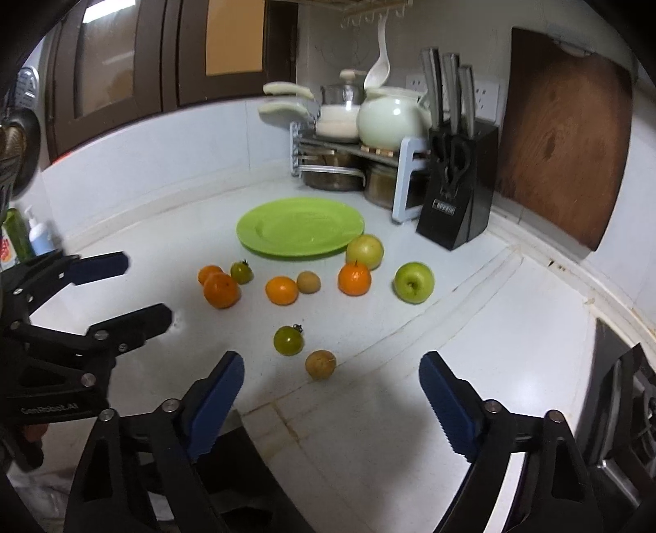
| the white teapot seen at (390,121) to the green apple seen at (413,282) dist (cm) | 29.9 |
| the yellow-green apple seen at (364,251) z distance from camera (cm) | 32.5 |
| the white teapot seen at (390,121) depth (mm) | 374 |
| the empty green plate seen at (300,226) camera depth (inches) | 17.3 |
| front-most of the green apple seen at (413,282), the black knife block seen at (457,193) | green apple |
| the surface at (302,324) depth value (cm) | 27.3 |
